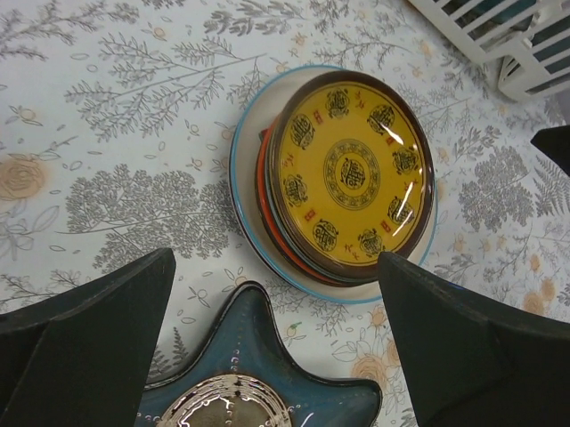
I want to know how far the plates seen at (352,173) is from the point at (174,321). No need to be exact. I get 17cm.
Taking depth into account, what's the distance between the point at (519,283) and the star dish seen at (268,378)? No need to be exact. About 34cm apart.
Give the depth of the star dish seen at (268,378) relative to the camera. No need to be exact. 25cm from the camera.
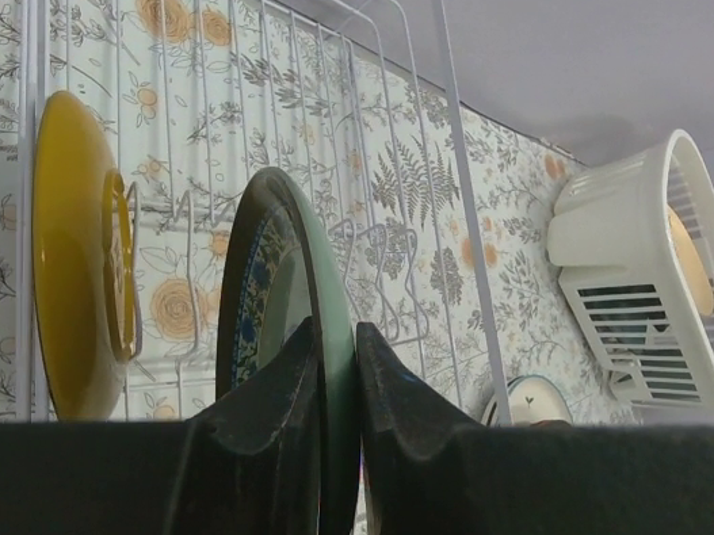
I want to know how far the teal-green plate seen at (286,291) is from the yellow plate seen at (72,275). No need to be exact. I get 7cm.
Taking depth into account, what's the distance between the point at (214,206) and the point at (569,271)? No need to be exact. About 53cm apart.
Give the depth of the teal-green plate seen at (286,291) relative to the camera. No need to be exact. 19cm from the camera.
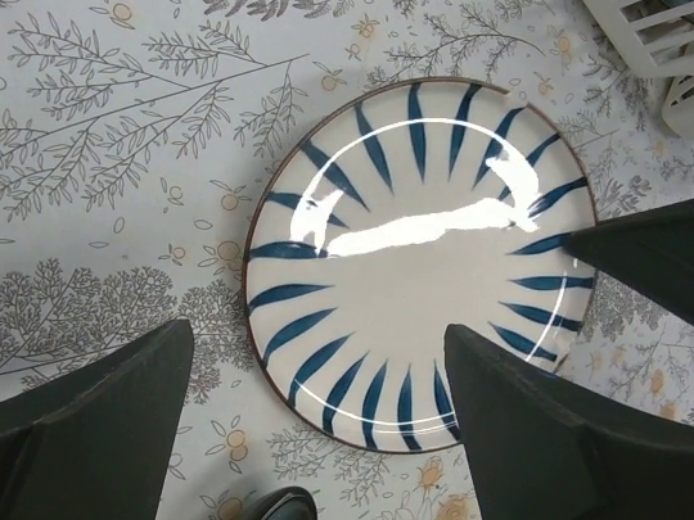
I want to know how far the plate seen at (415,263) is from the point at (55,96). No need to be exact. I get 20cm.
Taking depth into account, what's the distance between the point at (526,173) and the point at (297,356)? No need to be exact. About 16cm apart.
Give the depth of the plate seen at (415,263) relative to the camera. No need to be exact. 29cm from the camera.
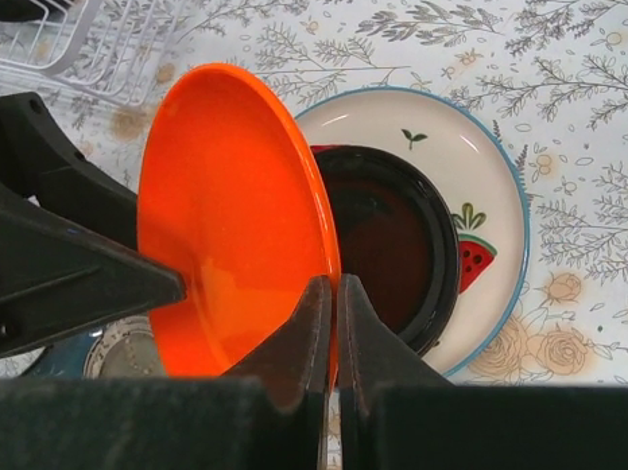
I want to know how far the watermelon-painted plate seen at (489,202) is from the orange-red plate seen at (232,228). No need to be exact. I get 18cm.
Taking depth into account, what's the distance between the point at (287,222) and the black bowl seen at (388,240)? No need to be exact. About 15cm apart.
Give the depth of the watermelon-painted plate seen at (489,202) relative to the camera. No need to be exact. 33cm from the camera.
